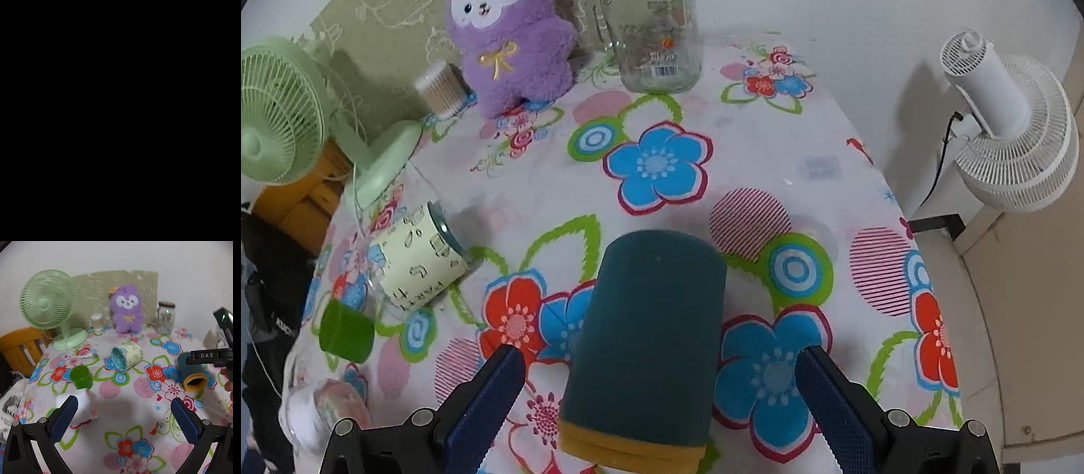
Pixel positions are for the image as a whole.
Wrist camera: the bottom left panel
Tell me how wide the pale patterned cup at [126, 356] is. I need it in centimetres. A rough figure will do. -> around 6 cm
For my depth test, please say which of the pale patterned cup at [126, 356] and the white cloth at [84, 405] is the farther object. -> the pale patterned cup
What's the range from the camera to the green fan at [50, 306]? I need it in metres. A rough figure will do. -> around 0.26 m
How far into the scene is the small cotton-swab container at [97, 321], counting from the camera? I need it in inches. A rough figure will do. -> around 19 in
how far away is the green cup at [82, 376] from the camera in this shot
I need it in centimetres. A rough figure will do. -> around 27 cm
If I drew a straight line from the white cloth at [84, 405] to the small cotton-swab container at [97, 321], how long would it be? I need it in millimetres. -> around 412 mm
